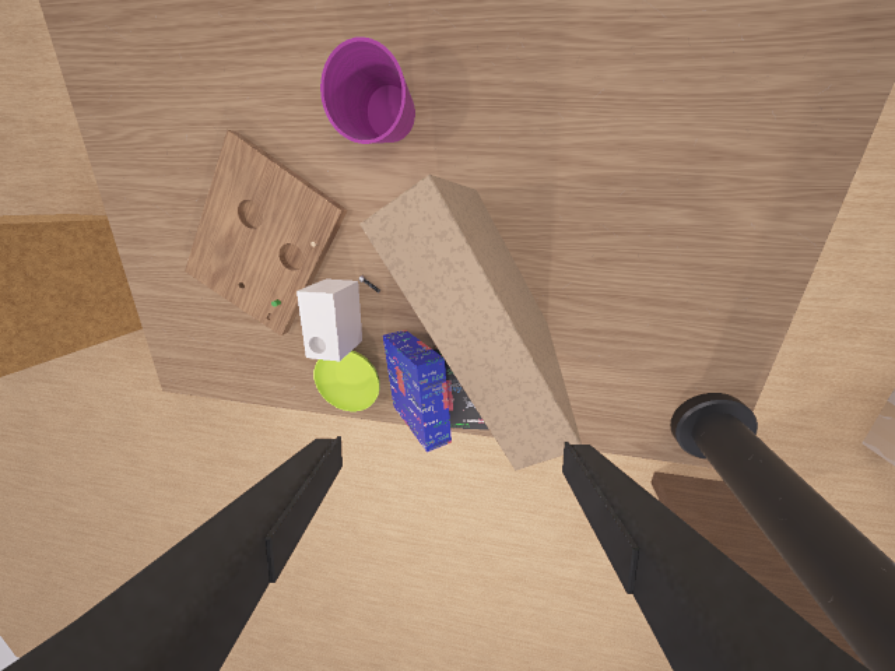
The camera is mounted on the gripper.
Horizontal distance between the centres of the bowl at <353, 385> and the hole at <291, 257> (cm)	18.4 cm
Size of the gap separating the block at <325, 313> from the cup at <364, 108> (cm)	15.9 cm
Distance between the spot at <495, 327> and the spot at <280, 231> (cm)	36.4 cm
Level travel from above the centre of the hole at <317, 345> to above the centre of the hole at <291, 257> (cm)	11.2 cm
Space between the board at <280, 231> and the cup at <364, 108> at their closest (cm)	8.7 cm
